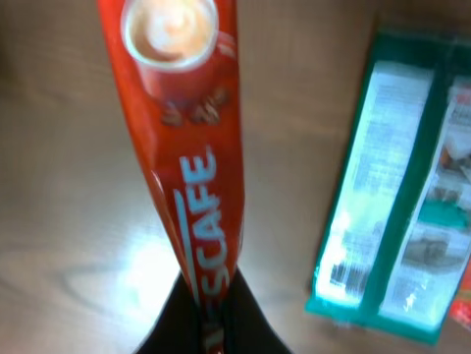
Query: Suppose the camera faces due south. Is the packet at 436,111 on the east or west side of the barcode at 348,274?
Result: West.
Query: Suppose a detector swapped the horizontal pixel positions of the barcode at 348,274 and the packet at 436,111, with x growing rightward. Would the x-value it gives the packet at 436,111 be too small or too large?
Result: Too small.
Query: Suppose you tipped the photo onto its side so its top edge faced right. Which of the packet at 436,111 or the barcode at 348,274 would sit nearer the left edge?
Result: The barcode.
